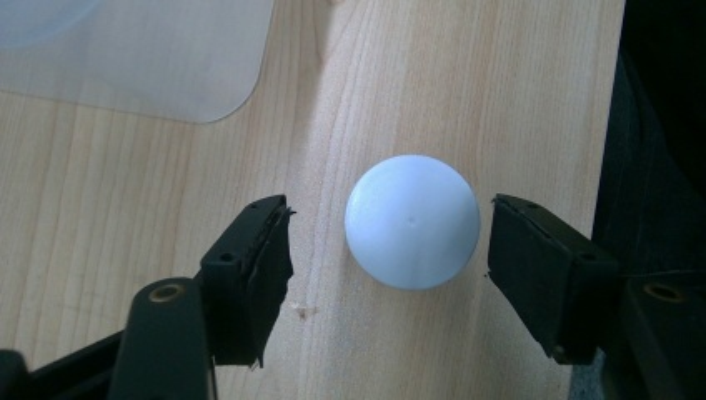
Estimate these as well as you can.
The distance between the camera and the white ball at (413, 215) comes out to 0.109 m.
In reality, the white ball at (413, 215) is 0.040 m wide.
